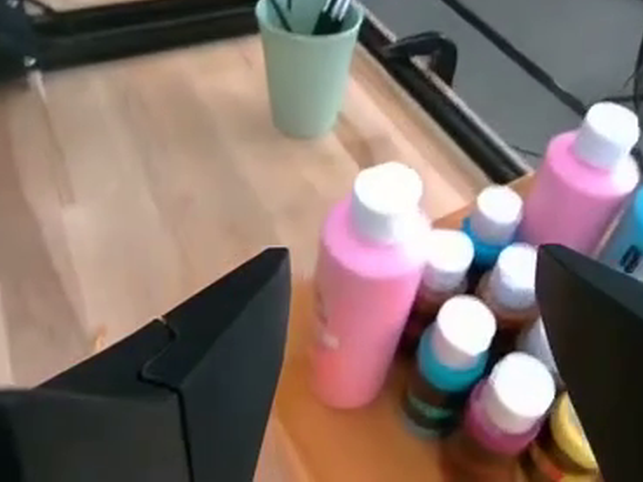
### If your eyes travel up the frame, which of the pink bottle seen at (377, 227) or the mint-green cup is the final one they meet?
the mint-green cup

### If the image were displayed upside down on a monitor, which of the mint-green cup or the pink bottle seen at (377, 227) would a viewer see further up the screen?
the pink bottle

